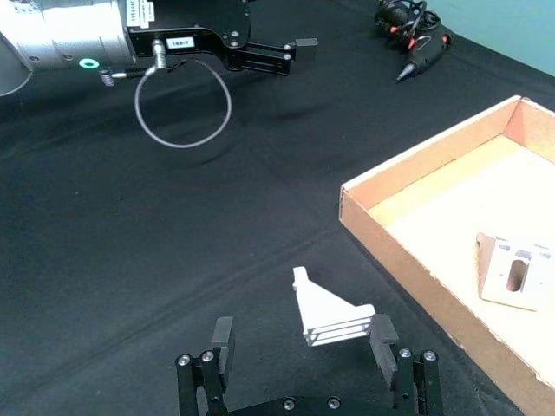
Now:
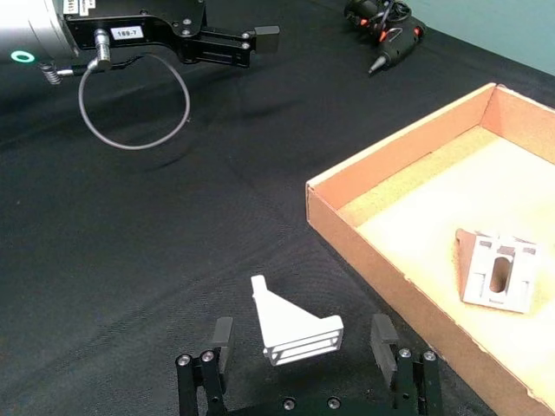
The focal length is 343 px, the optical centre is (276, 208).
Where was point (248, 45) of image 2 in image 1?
[289, 56]
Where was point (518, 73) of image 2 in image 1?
[543, 83]
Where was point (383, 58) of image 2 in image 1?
[412, 66]
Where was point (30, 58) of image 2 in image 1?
[95, 65]
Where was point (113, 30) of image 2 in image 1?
[168, 40]
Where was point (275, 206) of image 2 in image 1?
[309, 205]
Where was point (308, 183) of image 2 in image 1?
[343, 186]
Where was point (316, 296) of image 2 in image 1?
[347, 288]
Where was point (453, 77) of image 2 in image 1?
[479, 86]
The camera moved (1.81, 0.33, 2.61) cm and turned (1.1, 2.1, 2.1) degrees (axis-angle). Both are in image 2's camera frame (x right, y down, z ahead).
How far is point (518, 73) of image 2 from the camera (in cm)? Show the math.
In image 1: (543, 83)
Lens distortion: small
Corrected for the turn = (543, 83) rotated by (-1.1, -2.1, -2.1) degrees = (517, 85)
Shift in y = 85 - 73 = 12 px
Pixels from centre = 85 - 208 = -123 px
Depth = (focal length × move down - pixels from centre × move ahead) / shift = (343 × 0.33 - (-123) × 2.61) / 12 = (113.19 - (-321.03)) / 12 = 434.22 / 12 = 36.2 cm
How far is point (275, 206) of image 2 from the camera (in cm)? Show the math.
In image 1: (309, 205)
Lens distortion: small
Corrected for the turn = (309, 205) rotated by (-1.1, -2.1, -2.1) degrees = (296, 211)
Shift in x = 296 - 275 = 21 px
Pixels from centre = 296 - 276 = 20 px
Depth = (focal length × move right - pixels from centre × move ahead) / shift = (343 × 1.81 - 20 × 2.61) / 21 = (620.83 - 52.2) / 21 = 568.63 / 21 = 27.1 cm
